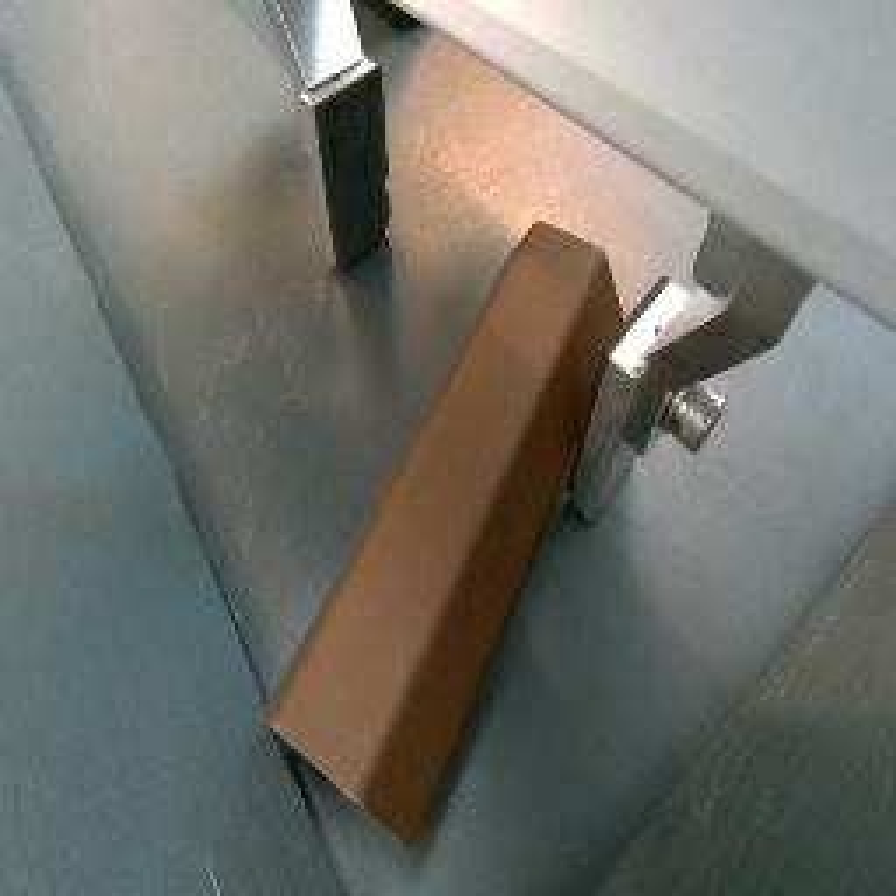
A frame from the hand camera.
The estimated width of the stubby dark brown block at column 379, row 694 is 35 mm.
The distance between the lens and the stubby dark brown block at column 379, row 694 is 91 mm.
